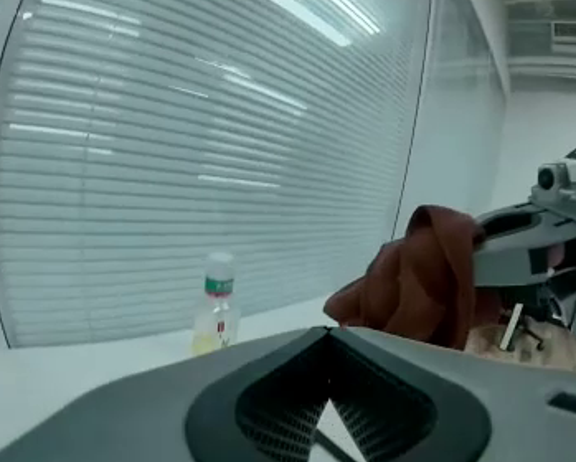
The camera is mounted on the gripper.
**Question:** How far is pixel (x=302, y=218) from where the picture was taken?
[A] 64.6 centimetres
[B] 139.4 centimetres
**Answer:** A

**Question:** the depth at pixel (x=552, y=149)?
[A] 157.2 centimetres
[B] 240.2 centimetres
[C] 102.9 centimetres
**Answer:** A

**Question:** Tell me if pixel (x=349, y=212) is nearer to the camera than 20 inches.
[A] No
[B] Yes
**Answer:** A

